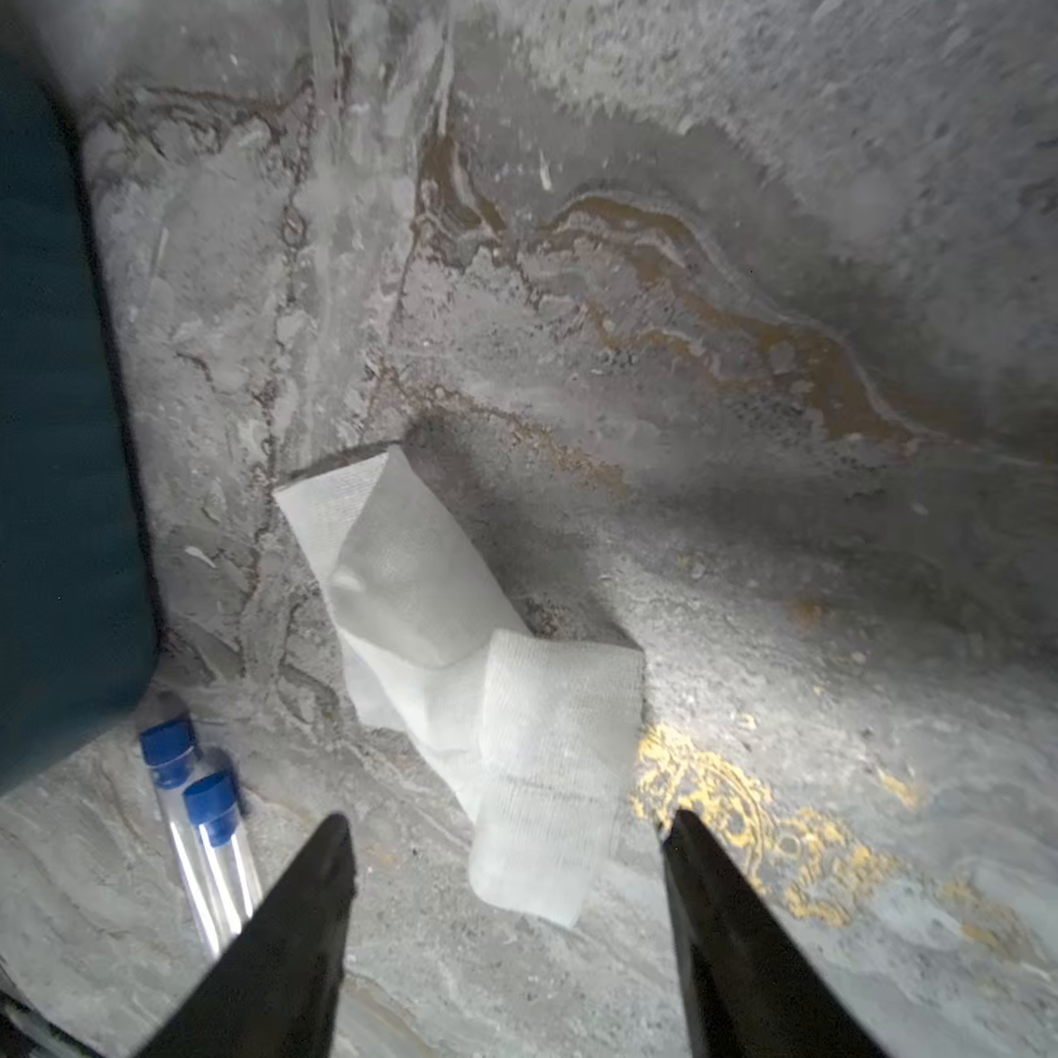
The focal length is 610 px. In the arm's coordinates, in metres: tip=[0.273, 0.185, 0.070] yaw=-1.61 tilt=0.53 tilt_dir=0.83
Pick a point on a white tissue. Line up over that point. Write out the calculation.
White tissue: at (531, 766)
Going straight down, the gripper lands at: (609, 706)
Gap right in the image ≈ -0.015 m
Gap up in the image ≈ -0.014 m
Image right, in the arm's axes = (cos(yaw), sin(yaw)) = (cos(-1.61), sin(-1.61)) = (-0.039, -0.999)
Image up, in the arm's axes = (-sin(yaw), cos(yaw)) = (0.999, -0.039)
Move = gap right × image right + gap up × image up = -0.015 × (-0.039, -0.999) + (-0.014) × (0.999, -0.039) = (-0.013, 0.016) m
Goal = tip + move = (0.273, 0.185) + (-0.013, 0.016) = (0.260, 0.201) m
Distance to move = √((-0.013)² + 0.016²) = 0.021 m
Lined up already (within 0.02 m)? 0.021 ≥ 0.02, so no
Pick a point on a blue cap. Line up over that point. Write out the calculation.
Blue cap: at (211, 796)
Going straight down, the gripper lands at: (609, 706)
Gap right in the image ≈ -0.141 m
Gap up in the image ≈ -0.060 m
Image right, in the arm's axes = (cos(yaw), sin(yaw)) = (cos(-1.61), sin(-1.61)) = (-0.039, -0.999)
Image up, in the arm's axes = (-sin(yaw), cos(yaw)) = (0.999, -0.039)
Move = gap right × image right + gap up × image up = -0.141 × (-0.039, -0.999) + (-0.060) × (0.999, -0.039) = (-0.054, 0.143) m
Goal = tip + move = (0.273, 0.185) + (-0.054, 0.143) = (0.219, 0.328) m
Distance to move = √((-0.054)² + 0.143²) = 0.153 m
Lined up already (within 0.02 m)? 0.153 ≥ 0.02, so no
